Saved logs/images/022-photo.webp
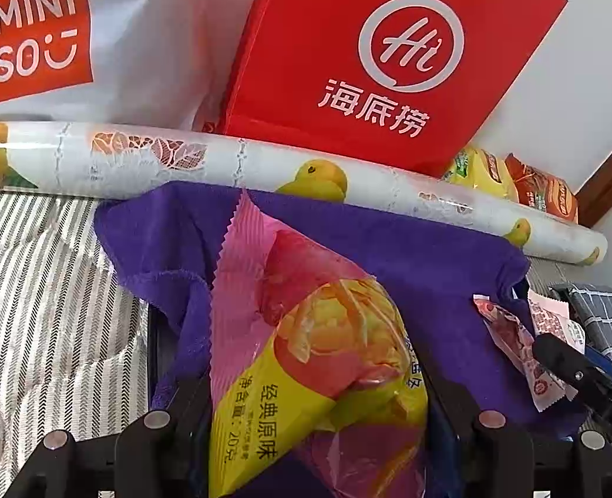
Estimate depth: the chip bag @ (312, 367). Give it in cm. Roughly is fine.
7 centimeters

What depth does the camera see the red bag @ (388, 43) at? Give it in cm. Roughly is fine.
23 centimeters

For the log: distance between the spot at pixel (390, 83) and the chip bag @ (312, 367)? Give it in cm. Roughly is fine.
25 centimeters

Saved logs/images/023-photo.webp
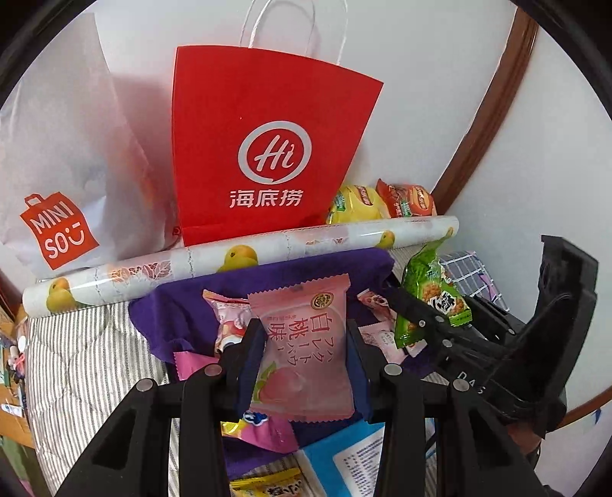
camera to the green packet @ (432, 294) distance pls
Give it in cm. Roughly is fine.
16 centimeters

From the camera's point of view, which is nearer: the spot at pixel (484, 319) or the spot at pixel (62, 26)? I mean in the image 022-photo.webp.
The spot at pixel (62, 26)

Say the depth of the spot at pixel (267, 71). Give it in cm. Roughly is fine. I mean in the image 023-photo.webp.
16 centimeters

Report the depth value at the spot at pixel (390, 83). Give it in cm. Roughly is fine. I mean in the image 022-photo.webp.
26 centimeters

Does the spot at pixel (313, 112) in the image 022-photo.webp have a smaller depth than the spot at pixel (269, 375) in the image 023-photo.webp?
No

